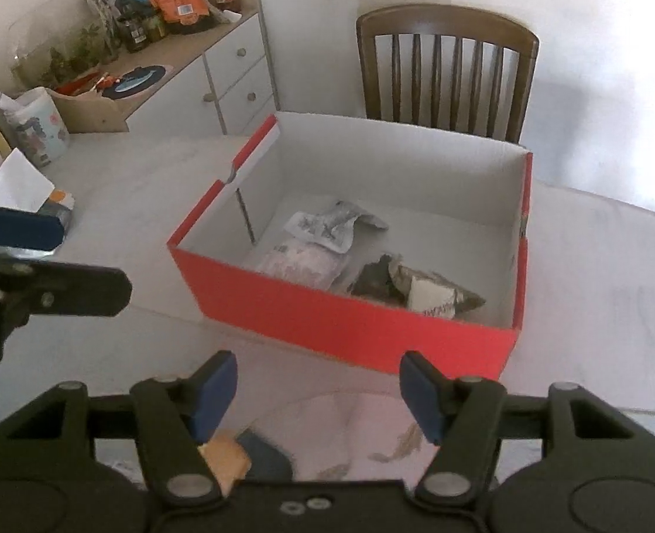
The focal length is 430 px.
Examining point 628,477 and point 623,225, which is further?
point 623,225

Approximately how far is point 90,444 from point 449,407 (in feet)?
0.236

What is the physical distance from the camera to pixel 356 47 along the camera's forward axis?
0.999m

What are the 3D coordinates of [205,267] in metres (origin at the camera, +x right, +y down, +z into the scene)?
(-0.091, 0.001, 0.318)

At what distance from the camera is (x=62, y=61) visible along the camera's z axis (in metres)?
0.704

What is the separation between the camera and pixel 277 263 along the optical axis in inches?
14.64

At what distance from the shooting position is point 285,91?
1166mm

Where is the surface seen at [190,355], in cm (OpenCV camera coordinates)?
(-12.2, 8.0, 37.5)

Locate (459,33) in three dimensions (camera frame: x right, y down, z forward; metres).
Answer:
(0.299, -0.523, 0.857)

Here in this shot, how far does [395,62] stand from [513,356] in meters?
0.827

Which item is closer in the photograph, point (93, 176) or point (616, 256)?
point (616, 256)

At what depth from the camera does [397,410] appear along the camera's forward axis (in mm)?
326

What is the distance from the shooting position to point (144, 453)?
0.207 ft

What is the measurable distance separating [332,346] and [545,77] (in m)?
0.912

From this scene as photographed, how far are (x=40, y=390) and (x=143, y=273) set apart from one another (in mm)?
172

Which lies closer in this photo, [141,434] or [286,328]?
[141,434]

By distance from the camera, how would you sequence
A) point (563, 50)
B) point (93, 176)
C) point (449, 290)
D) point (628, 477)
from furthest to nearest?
point (563, 50), point (93, 176), point (449, 290), point (628, 477)

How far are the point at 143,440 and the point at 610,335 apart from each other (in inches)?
15.73

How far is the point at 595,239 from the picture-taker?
410 millimetres

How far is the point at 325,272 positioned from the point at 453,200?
0.520ft

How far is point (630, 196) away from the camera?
3.403 feet

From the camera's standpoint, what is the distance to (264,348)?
37.4cm

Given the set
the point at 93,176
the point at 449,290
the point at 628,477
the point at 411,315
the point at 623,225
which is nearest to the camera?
the point at 628,477
